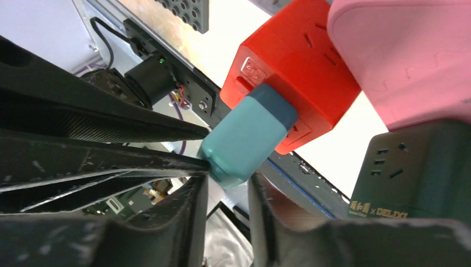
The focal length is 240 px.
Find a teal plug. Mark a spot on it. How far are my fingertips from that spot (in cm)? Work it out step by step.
Where the fingertips would meet: at (229, 168), depth: about 14.9 cm
Teal plug: at (239, 144), depth: about 10.2 cm
Forward = object depth - fingertip depth = 10.2 - 14.9 = -4.7 cm
Right of the fingertips: about 0.6 cm
Down from the fingertips: about -1.6 cm
Straight-line distance = sqrt(forward^2 + right^2 + down^2) = sqrt((-4.7)^2 + 0.6^2 + (-1.6)^2) = 5.0 cm
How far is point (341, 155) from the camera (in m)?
0.254
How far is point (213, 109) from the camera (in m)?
0.384
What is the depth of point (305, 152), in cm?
29.8
